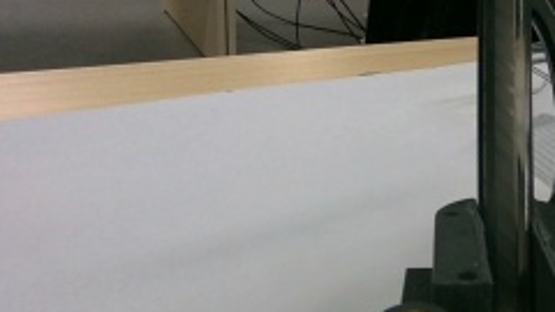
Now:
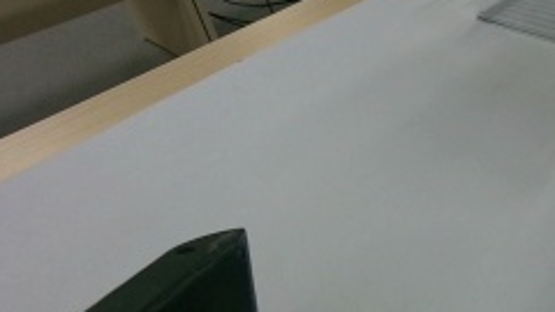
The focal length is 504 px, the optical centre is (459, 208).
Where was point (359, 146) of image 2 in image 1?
[313, 233]
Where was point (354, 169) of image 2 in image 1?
[298, 259]
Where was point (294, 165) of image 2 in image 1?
[235, 231]
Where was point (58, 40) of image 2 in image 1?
out of view
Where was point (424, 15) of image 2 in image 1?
[433, 110]
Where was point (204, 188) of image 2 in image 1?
[124, 224]
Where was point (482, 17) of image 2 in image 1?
hidden
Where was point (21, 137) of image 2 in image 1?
out of view
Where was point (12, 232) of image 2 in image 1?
out of view
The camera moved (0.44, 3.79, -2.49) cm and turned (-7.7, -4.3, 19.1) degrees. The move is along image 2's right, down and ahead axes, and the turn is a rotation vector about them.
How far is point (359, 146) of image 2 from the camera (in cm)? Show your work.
In image 1: (313, 233)
Lens distortion: small
Without the rotation = (313, 233) rotated by (7.7, 4.3, -19.1) degrees = (358, 206)
Shift in y = 206 − 146 = 60 px
Pixels from centre = 206 − 208 = -2 px
Depth = (focal length × move down − pixels from centre × move ahead) / shift = (504 × 3.79 − (-2) × (-2.49)) / 60 = (1910.16 − 4.98) / 60 = 1905.18 / 60 = 31.8 cm
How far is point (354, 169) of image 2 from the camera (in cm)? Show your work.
In image 1: (298, 259)
Lens distortion: small
Without the rotation = (298, 259) rotated by (7.7, 4.3, -19.1) degrees = (353, 234)
Shift in y = 234 − 169 = 65 px
Pixels from centre = 234 − 208 = 26 px
Depth = (focal length × move down − pixels from centre × move ahead) / shift = (504 × 3.79 − 26 × (-2.49)) / 65 = (1910.16 − (-64.74)) / 65 = 1974.9 / 65 = 30.4 cm
